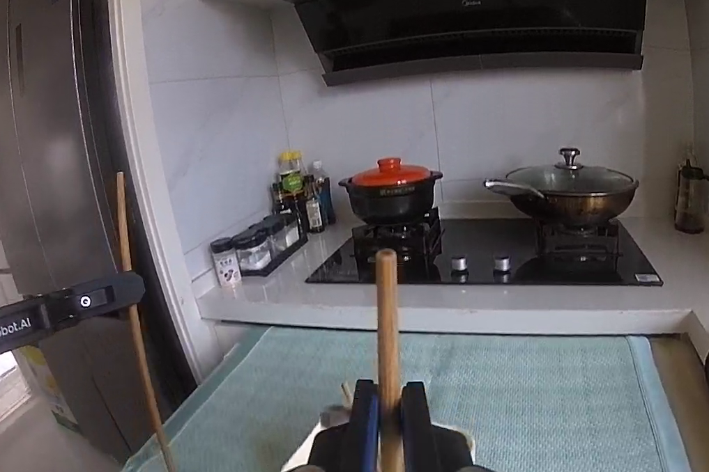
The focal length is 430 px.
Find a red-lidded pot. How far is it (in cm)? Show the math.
Position in the image: (387, 194)
Opposite edges: (352, 211), (436, 171)
Size in the image = sqrt((436 - 352)**2 + (211 - 171)**2) = 93 px
Actual size ~ 22.2 cm
Distance = focal length * actual size / size in the image = 430 * 22.2 / 93 = 102.6 cm
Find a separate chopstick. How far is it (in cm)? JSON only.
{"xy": [384, 398], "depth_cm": 11.6}
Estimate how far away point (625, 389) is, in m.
0.563
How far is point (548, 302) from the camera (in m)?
0.729
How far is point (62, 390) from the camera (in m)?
1.372
